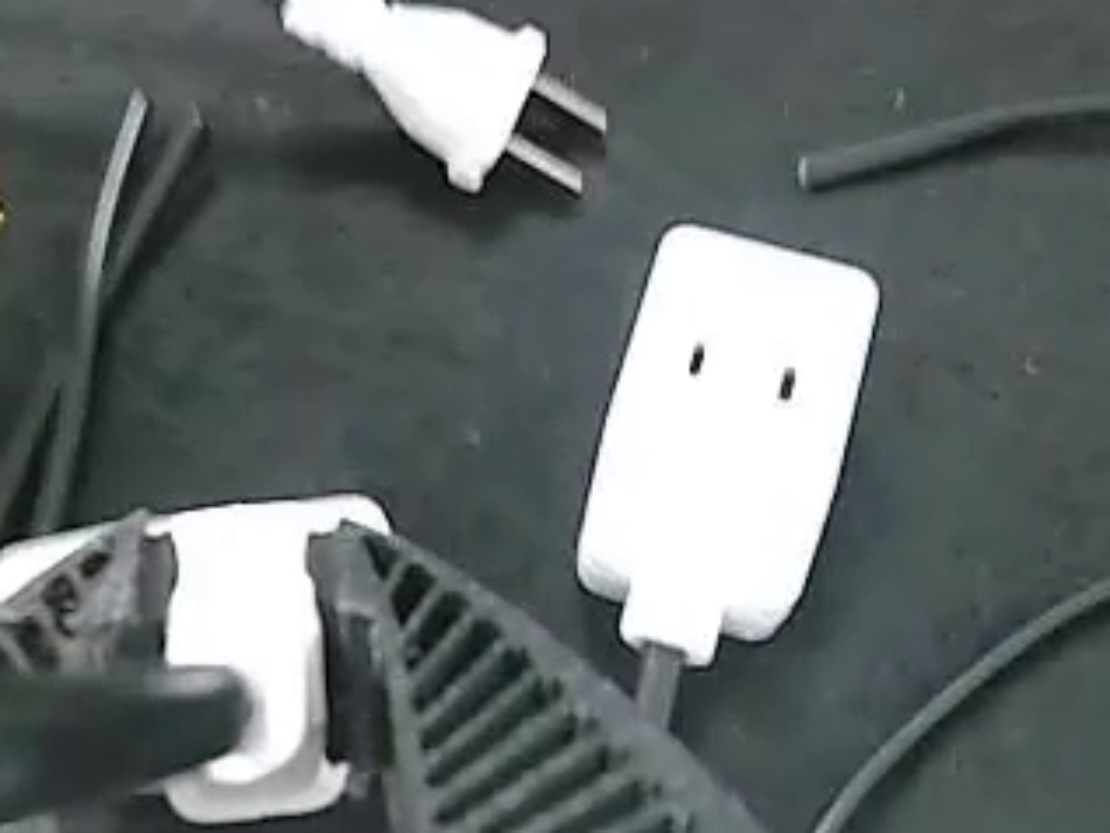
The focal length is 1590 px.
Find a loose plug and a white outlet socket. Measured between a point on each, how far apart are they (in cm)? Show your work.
Loose plug: pixel (435, 75), depth: about 23.5 cm
White outlet socket: pixel (733, 421), depth: about 20.1 cm
Offset across the image: about 6.2 cm
Depth offset = 23.5 - 20.1 = 3.4 cm
Straight-line distance = sqrt(offset across the image^2 + depth offset^2) = sqrt(6.2^2 + 3.4^2) = 7.1 cm
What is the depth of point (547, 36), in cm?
25.7
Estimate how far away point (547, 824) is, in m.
0.096
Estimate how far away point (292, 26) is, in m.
0.238
